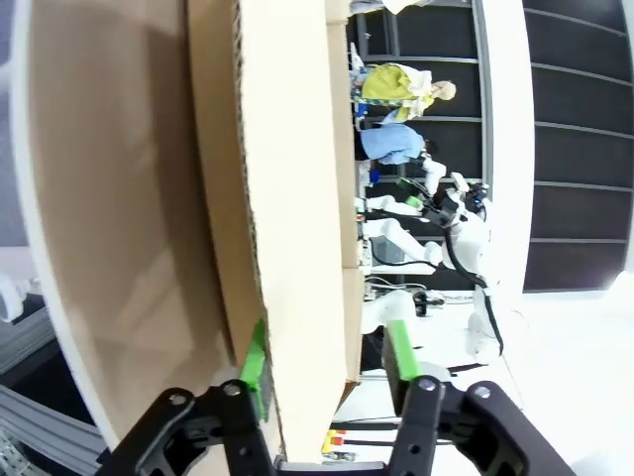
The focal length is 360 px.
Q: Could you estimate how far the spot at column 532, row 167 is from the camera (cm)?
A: About 434.5 cm.
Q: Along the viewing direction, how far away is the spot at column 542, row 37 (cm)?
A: 381.6 cm, roughly.
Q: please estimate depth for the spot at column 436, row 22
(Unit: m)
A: About 4.039 m from the camera.
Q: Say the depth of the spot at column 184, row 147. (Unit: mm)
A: The camera is 227 mm from the spot at column 184, row 147.
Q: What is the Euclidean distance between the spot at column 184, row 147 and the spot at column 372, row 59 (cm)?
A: That's roughly 493.3 cm.
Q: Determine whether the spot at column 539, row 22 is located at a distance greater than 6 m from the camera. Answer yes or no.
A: No.
